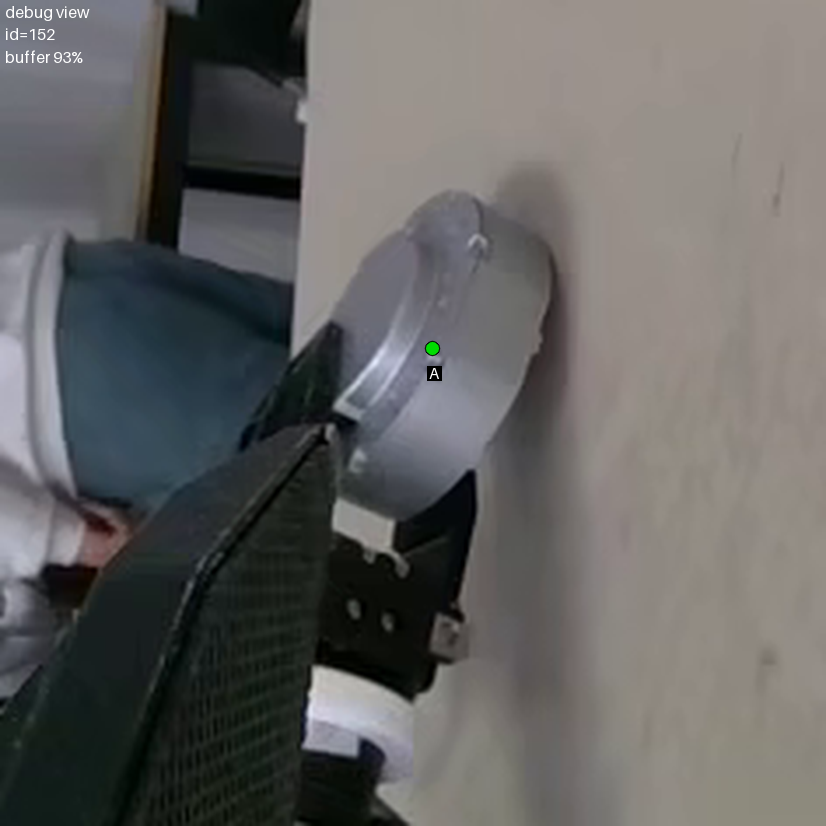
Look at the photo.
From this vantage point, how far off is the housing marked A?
About 0.349 meters from the camera.
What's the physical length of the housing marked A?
Approximately 0.086 meters.
